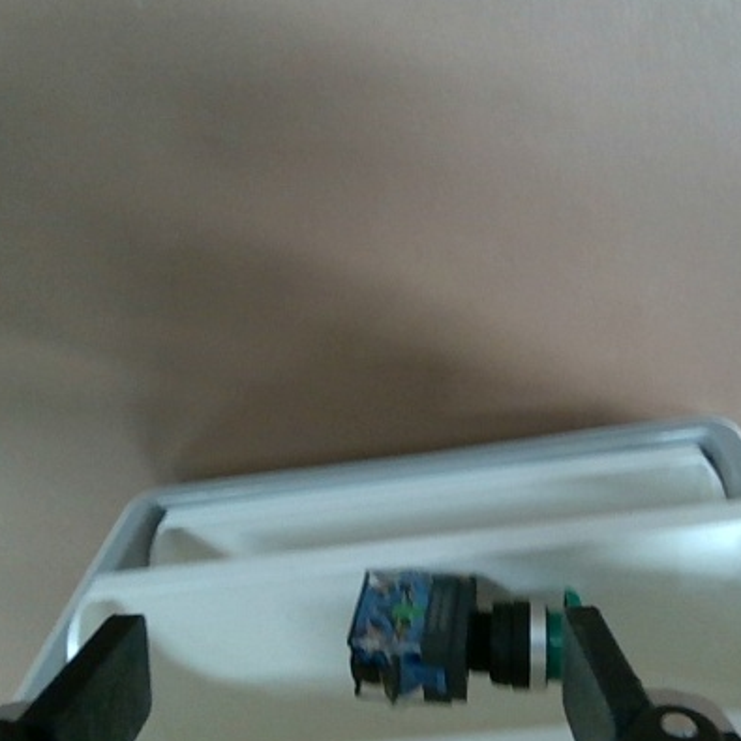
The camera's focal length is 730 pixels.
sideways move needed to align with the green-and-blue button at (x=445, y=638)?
right by 24 millimetres
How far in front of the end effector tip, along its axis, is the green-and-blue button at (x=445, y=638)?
79 millimetres
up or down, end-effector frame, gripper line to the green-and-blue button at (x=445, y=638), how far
down by 41 millimetres
